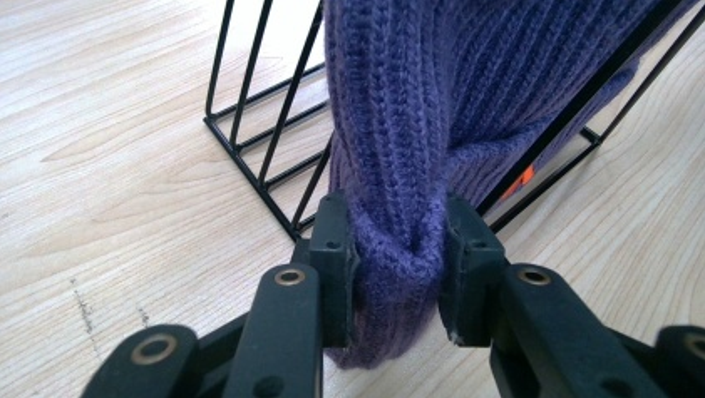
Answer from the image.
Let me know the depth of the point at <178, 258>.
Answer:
The camera is 17.9 centimetres from the point at <178, 258>.
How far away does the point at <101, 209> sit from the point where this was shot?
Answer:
Estimated at 19.1 centimetres.
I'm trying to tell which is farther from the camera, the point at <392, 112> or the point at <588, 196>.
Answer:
The point at <588, 196> is further.
